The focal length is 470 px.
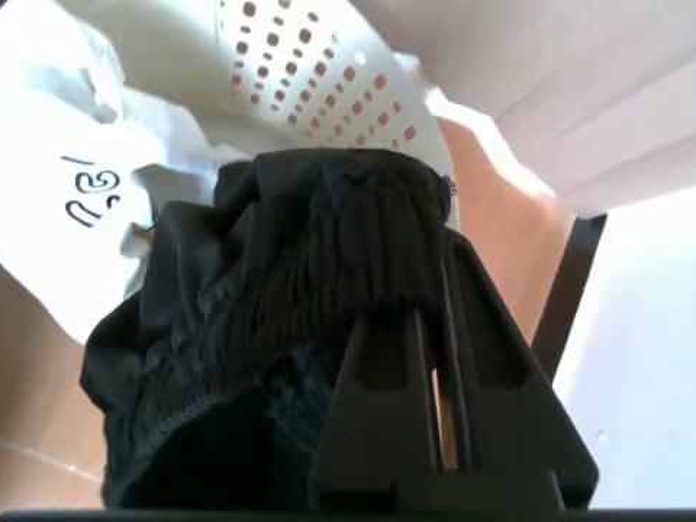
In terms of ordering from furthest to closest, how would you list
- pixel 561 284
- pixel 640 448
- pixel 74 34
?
pixel 561 284, pixel 640 448, pixel 74 34

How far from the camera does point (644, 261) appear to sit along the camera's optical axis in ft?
2.604

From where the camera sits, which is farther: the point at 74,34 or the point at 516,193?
the point at 516,193

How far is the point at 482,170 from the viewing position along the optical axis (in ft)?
2.966

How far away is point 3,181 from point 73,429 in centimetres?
39.4

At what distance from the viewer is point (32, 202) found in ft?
1.200

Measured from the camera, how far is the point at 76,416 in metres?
0.634

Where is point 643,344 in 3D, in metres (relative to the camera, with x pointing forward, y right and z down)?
(0.712, 0.474, 0.134)

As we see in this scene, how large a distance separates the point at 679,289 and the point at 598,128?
1.017 feet

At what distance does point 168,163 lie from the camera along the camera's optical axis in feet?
1.271

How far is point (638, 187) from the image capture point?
86.5 centimetres

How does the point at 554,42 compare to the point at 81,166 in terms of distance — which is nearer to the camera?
the point at 81,166

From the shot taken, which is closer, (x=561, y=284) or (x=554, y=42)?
(x=554, y=42)

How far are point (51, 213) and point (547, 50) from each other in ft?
2.347

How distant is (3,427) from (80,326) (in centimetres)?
34.0

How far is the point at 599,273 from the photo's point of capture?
0.867 m

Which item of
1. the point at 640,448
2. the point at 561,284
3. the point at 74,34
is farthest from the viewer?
the point at 561,284

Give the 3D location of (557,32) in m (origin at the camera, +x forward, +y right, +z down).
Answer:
(0.688, 0.322, -0.350)

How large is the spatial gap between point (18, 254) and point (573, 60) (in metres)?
0.765

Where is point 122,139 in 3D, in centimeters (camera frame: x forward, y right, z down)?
(36.8, -16.9, -9.2)

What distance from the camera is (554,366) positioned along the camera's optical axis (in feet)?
2.746

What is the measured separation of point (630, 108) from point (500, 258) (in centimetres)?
33.9

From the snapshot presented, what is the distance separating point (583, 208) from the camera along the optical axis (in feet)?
3.267
